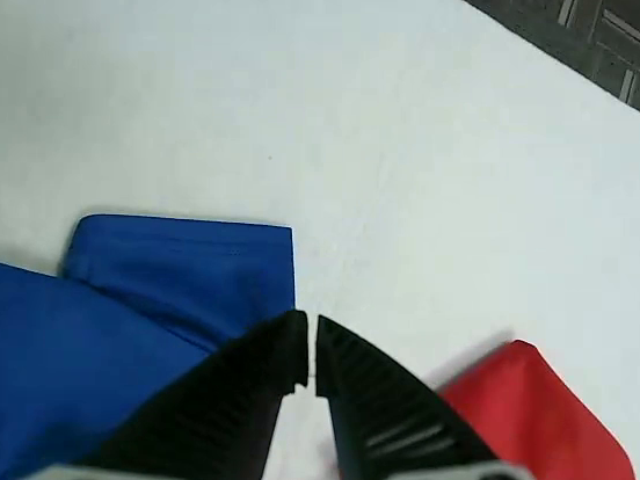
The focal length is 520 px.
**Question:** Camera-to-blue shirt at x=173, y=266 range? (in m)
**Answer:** 0.274

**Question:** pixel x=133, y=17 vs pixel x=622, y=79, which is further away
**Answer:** pixel x=622, y=79

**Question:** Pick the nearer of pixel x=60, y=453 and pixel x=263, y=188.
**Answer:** pixel x=60, y=453

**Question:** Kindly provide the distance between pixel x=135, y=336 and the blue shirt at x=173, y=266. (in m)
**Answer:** 0.040

